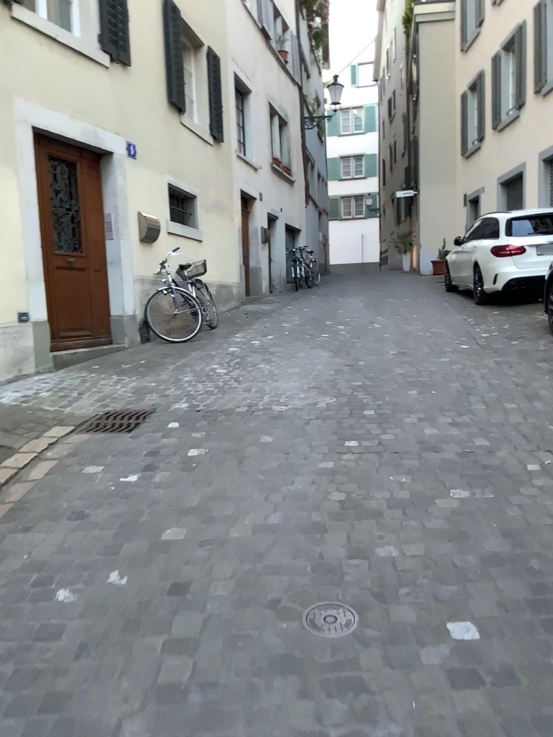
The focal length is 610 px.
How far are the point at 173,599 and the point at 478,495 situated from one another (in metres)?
1.44

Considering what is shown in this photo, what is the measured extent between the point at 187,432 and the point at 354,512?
1.51 meters

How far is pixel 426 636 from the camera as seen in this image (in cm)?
187

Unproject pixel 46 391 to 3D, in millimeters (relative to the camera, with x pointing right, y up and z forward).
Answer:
(-1841, -250, 4898)

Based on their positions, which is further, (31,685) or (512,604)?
(512,604)

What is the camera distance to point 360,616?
1.99 metres

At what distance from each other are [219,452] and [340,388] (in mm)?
1474

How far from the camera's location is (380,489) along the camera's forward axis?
9.56 ft

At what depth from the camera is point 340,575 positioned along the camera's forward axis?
222cm

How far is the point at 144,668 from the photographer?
1.83 m

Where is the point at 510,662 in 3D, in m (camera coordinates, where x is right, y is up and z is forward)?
(0.67, -0.86, 1.74)

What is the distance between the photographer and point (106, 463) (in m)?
3.41

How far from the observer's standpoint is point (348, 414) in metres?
4.06

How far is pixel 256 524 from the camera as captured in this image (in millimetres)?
2648

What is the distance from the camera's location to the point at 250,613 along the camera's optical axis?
2.05 meters

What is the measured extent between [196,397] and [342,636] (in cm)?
294

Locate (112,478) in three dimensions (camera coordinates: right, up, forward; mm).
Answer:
(-860, -620, 3217)

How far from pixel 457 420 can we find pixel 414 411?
32cm

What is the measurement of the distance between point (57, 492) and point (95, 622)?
1.16m
